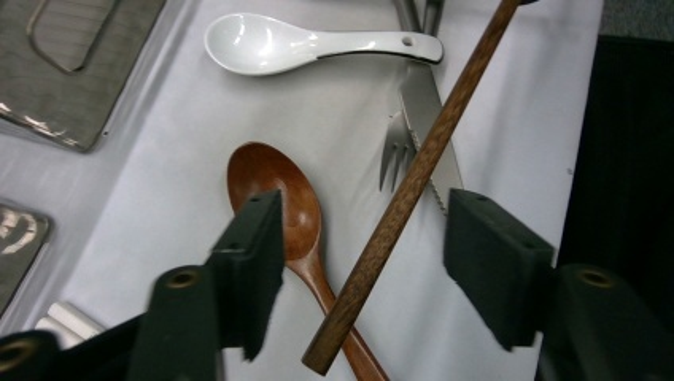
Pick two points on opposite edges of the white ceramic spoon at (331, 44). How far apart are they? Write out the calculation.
True size ≈ 13.2 cm
Endpoints: (205, 44), (441, 44)
Apparent size = 441 − 205 = 236 px
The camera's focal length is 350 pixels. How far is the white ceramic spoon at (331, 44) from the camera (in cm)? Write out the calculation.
Depth = focal length × true size / apparent size = 350 × 13.2 / 236 = 19.6 cm
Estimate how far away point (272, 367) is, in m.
0.166
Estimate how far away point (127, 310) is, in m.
0.180
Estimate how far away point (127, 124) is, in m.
0.211
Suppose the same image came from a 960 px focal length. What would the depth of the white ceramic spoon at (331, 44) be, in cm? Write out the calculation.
Depth = focal length × true size / apparent size = 960 × 13.2 / 236 = 53.7 cm
